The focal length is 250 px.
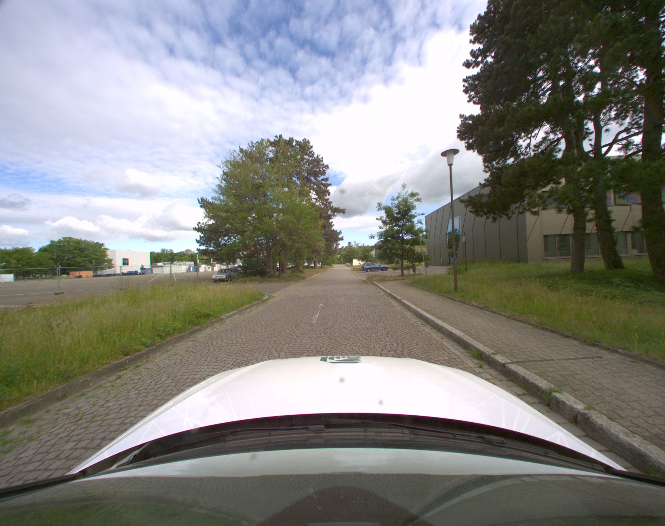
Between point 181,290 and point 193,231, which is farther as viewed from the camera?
point 193,231

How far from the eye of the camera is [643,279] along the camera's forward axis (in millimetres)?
10542

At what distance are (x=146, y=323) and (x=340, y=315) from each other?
479 centimetres

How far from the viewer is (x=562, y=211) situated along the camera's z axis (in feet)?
27.4

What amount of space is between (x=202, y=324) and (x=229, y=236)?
2887 cm

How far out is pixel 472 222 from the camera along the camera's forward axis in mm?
32378

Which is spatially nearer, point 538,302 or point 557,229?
point 538,302

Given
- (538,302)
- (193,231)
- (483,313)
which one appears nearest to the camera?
(538,302)

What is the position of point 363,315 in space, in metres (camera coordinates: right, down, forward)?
(0.79, 1.56, 7.38)

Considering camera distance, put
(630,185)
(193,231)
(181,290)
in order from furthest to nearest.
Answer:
(193,231) > (181,290) > (630,185)

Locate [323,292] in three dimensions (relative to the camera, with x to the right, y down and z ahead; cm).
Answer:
(-72, 163, 1323)

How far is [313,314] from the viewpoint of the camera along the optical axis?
7510 millimetres

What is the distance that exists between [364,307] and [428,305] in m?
2.13

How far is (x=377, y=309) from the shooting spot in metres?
8.42

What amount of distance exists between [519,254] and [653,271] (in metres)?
13.9

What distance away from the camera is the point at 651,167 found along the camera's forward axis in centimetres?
658

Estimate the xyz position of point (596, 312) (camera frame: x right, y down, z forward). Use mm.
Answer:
(4912, 960, 4707)

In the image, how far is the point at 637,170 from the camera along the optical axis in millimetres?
7367

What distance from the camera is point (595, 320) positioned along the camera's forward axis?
4.39 metres

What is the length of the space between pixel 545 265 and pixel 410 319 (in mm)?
19070

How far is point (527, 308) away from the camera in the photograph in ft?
19.7

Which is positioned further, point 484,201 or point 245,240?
point 245,240

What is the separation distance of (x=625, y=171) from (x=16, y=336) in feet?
48.5
